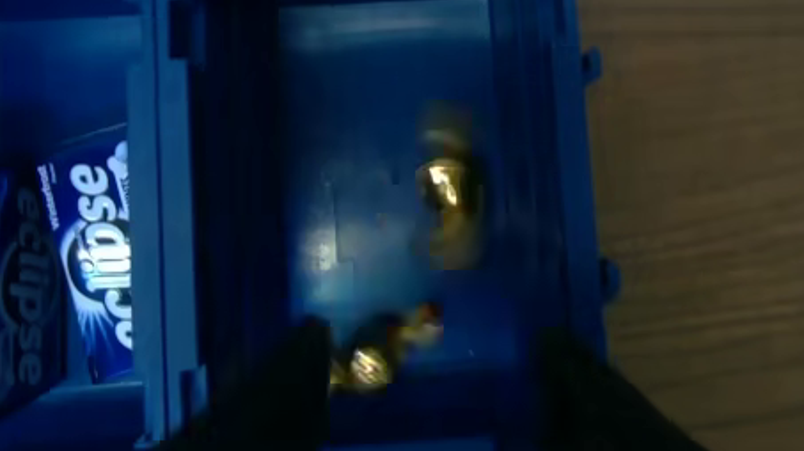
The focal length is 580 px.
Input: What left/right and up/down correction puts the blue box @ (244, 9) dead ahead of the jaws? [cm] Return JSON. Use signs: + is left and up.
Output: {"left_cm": 6, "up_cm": 2}
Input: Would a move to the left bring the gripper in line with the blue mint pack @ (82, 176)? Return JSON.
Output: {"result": true}
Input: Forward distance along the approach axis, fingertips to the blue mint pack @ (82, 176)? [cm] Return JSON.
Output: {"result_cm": 9}
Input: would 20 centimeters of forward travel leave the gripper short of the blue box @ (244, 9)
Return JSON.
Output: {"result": false}
